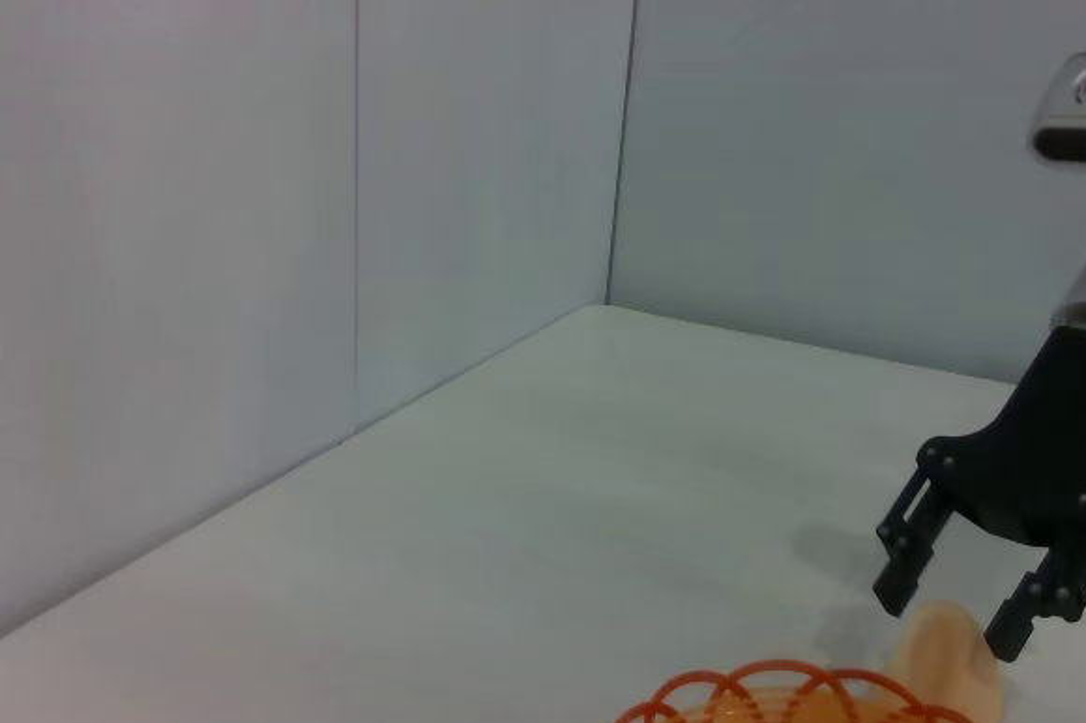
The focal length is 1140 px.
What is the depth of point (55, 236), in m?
0.482
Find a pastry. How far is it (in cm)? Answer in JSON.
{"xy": [942, 660], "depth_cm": 51.1}
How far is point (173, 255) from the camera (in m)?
0.546
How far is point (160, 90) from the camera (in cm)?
51.5
